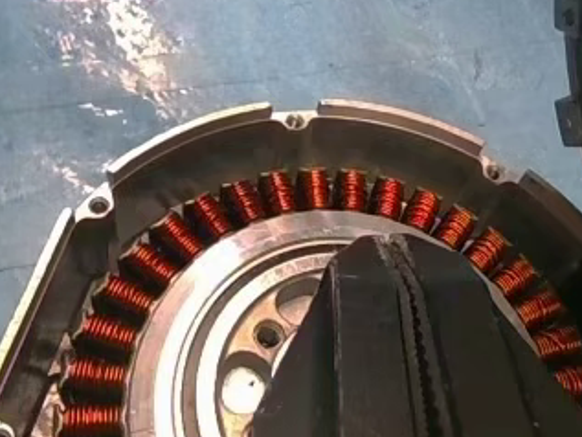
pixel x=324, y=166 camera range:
12.3cm.
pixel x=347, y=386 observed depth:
6.6cm.
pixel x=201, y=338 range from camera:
10.4cm.
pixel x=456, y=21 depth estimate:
17.9cm.
